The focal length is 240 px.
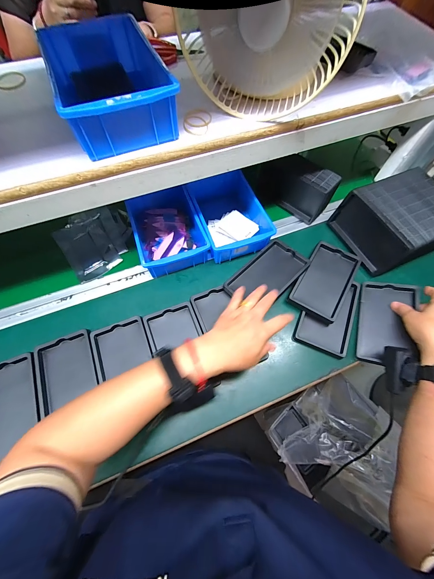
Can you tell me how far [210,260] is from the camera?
1.652 feet

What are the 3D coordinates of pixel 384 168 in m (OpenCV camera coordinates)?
(0.403, -0.290, 0.571)

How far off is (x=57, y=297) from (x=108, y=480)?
1.077ft

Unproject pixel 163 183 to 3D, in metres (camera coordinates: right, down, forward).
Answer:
(-0.077, -0.153, 0.343)

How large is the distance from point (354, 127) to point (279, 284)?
28.8 centimetres

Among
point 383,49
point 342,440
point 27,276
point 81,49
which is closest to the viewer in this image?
point 81,49

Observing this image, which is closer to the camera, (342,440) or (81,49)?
(81,49)

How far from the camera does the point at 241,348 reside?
313mm

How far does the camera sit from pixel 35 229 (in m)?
0.884

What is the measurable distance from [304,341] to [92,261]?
1.495 ft

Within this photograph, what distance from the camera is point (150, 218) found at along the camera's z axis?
532mm

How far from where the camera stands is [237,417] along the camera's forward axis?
0.389m

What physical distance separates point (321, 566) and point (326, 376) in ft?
0.868

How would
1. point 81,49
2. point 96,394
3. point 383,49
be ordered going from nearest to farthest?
point 96,394 → point 81,49 → point 383,49

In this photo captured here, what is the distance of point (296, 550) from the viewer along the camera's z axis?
0.197m

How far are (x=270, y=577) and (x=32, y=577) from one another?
169 mm

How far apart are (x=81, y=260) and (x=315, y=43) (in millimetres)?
512

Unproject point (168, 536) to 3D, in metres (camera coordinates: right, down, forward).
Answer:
(-0.040, 0.201, 0.194)

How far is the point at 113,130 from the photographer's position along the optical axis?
10.85 inches

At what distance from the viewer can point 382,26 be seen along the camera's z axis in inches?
15.22

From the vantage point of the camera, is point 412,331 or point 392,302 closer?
point 412,331

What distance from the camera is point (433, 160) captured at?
511 millimetres
